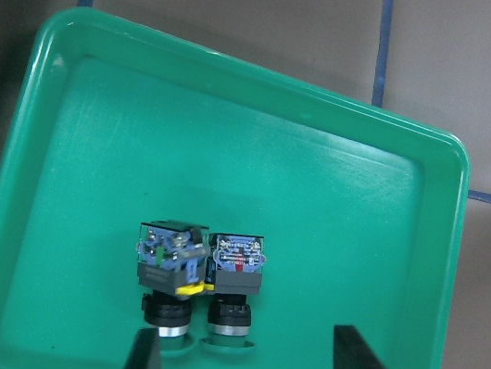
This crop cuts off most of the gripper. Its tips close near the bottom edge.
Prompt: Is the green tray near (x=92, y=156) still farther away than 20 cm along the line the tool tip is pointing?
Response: no

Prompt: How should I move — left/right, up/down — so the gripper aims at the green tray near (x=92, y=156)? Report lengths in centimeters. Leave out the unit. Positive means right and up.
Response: (-9, +7)

